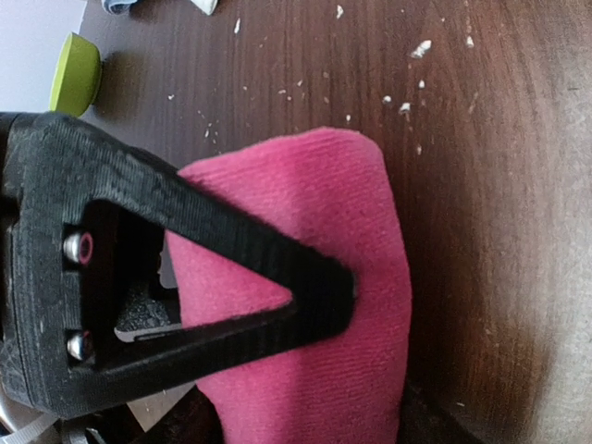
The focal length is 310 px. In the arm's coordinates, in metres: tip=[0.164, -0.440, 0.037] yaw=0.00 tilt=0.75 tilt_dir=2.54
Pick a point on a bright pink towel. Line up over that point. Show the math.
Bright pink towel: at (317, 184)
Spot straight below the gripper: (307, 392)
Error right in the image ≈ 0.016 m
Error up in the image ≈ 0.064 m
Image right, in the arm's axes = (cos(yaw), sin(yaw)) = (cos(0.00), sin(0.00)) = (1.000, 0.000)
Image up, in the arm's axes = (-sin(yaw), cos(yaw)) = (0.000, 1.000)
Move = error right · image right + error up · image up = 0.016 · (1.000, 0.000) + 0.064 · (0.000, 1.000) = (0.016, 0.064) m
Target = tip + move = (0.164, -0.440) + (0.016, 0.064) = (0.180, -0.376) m
Distance to move = √(0.016² + 0.064²) = 0.066 m
Lined up before the move (within 0.02 m)? 0.066 ≥ 0.02, so no
